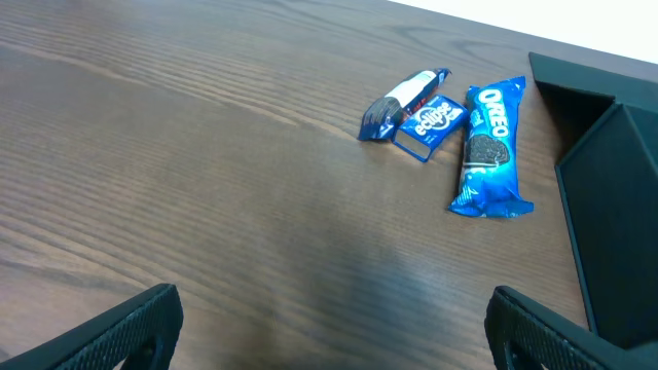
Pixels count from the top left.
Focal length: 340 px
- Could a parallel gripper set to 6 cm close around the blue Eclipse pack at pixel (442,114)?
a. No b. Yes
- b
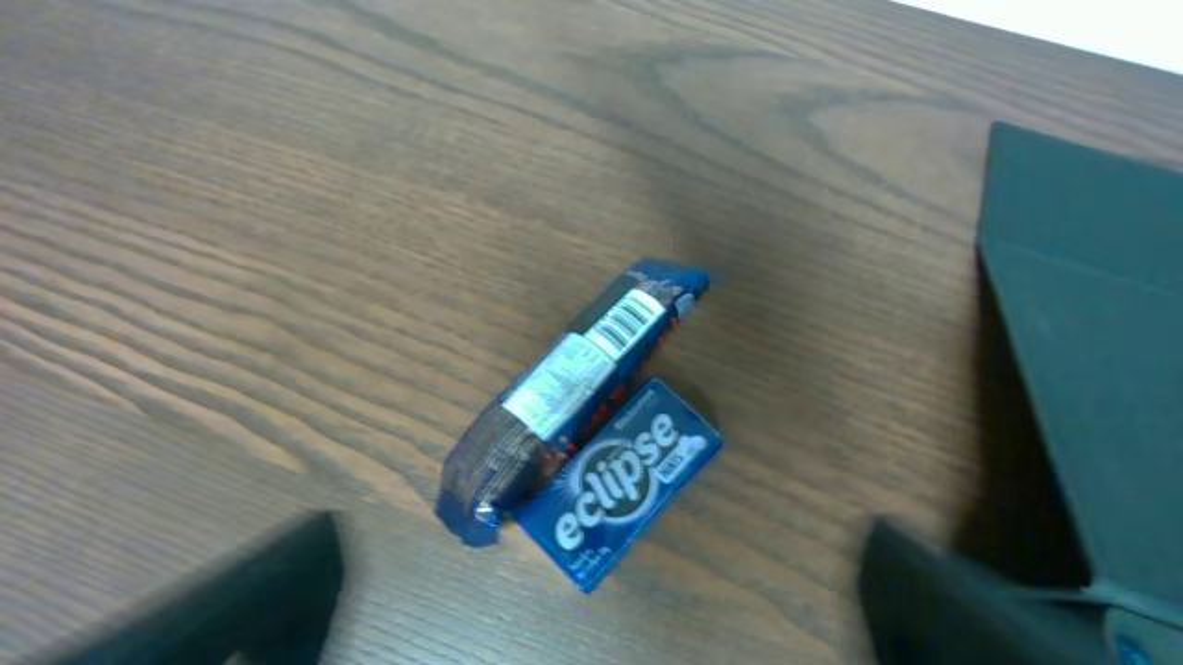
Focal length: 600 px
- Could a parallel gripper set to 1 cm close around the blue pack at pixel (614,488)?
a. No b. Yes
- a
